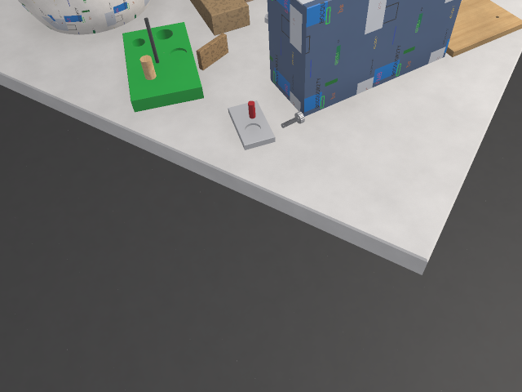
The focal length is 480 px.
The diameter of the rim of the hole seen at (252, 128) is 1.9 cm.
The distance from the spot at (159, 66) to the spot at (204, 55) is 6.3 cm.
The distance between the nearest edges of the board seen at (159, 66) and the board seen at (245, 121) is 4.5 cm.
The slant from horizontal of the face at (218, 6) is 0°.
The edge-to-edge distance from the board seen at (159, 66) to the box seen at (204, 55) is 0.4 cm.
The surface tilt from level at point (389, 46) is 90°.
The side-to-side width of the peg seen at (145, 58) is 1.5 cm.
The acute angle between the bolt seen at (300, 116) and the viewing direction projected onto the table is 62°.
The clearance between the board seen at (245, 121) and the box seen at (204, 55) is 9.5 cm.
